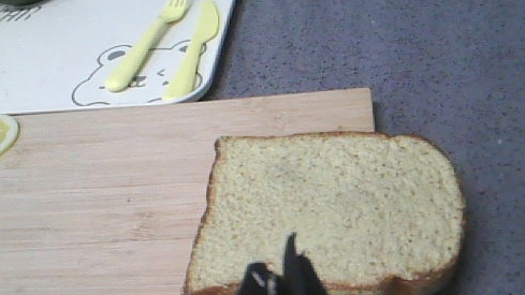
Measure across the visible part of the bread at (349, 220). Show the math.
True size ≈ 14.0 cm
Edge pixels: (200, 224), (463, 218)
Size in pixels = √((463 − 200)² + (224 − 218)²) = 263 px
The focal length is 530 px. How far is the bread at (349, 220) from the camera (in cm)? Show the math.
Distance = focal length × true size / size in pixels = 530 × 14.0 / 263 = 28.2 cm
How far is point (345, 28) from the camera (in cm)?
47.7
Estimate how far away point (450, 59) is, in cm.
42.0
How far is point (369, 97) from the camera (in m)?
0.376
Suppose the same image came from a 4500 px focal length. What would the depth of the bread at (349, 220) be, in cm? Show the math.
Distance = focal length × true size / size in pixels = 4500 × 14.0 / 263 = 239.5 cm
